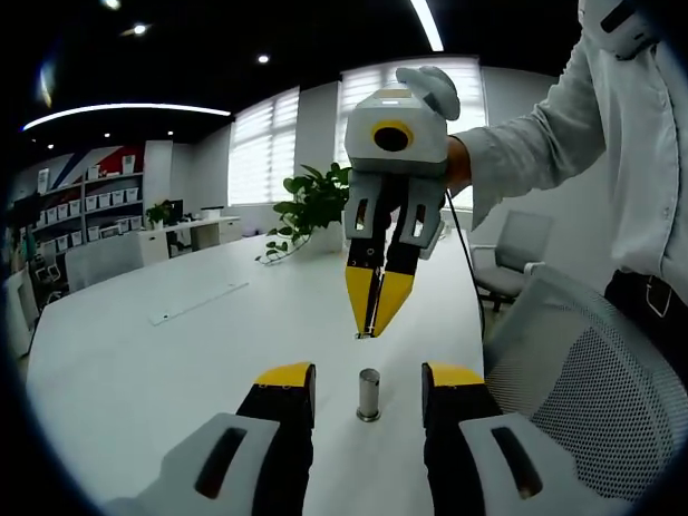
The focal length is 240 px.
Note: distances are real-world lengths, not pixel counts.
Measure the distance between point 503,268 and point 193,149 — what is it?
244.83 inches

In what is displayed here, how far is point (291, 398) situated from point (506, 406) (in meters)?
0.272

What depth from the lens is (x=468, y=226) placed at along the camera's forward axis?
6.862 ft

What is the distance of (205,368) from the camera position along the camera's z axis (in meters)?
0.271

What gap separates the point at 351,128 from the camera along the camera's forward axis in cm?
14.2

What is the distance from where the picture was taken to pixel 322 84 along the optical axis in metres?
2.497

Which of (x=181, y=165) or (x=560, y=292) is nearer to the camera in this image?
(x=560, y=292)

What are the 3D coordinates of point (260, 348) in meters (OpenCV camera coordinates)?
(-0.133, 0.140, 0.333)

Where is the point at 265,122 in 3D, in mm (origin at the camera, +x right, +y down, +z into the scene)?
(-1297, -2168, 3178)

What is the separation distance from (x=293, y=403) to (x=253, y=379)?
24.1 cm

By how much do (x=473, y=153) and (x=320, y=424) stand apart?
324 millimetres

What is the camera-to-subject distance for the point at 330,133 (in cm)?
258.9

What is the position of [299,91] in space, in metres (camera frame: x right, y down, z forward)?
(-0.694, -2.363, 2.712)

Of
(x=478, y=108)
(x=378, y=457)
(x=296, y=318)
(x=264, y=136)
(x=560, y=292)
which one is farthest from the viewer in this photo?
(x=264, y=136)

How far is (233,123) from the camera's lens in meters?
3.550

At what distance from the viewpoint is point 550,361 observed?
17.3cm

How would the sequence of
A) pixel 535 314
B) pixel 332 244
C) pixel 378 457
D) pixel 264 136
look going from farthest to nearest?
1. pixel 264 136
2. pixel 332 244
3. pixel 535 314
4. pixel 378 457

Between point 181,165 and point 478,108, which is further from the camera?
point 181,165

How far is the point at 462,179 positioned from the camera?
0.685ft

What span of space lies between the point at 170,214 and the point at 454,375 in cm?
364.5

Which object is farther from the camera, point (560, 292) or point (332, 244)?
point (332, 244)

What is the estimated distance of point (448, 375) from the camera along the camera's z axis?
8.7cm

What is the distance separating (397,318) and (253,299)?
32.3cm
